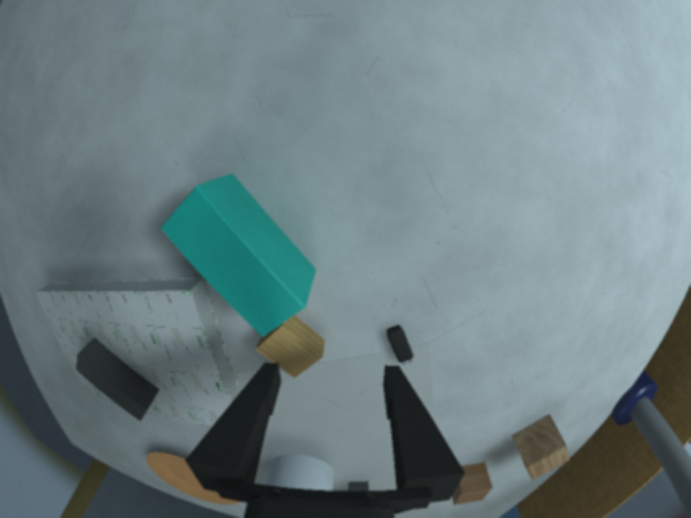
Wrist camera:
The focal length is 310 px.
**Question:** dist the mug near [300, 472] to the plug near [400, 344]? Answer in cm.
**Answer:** Approx. 21.2 cm.

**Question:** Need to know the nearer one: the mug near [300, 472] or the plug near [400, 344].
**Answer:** The plug.

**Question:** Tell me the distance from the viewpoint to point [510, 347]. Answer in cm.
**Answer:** Approx. 24.8 cm.

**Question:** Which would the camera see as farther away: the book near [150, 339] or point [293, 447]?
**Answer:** Point [293, 447].

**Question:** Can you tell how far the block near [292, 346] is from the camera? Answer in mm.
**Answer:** Approx. 223 mm.

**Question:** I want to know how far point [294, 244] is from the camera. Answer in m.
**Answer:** Approx. 0.216 m.

